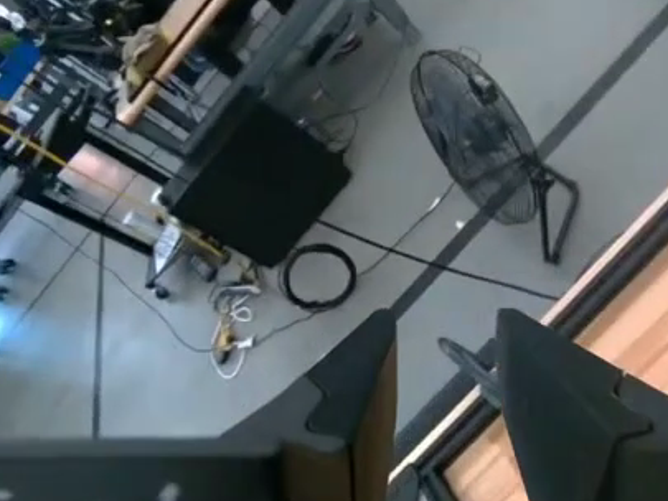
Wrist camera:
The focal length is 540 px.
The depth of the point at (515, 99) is 6.4 ft.
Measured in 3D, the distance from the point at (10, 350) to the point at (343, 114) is 11.6 ft.
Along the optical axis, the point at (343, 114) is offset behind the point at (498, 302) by 3.9 ft.
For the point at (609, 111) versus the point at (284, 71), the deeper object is the point at (284, 71).
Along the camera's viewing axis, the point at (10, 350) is 15.2 ft out.
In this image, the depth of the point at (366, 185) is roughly 7.7 ft.
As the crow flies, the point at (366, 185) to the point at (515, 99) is 2.4 ft.
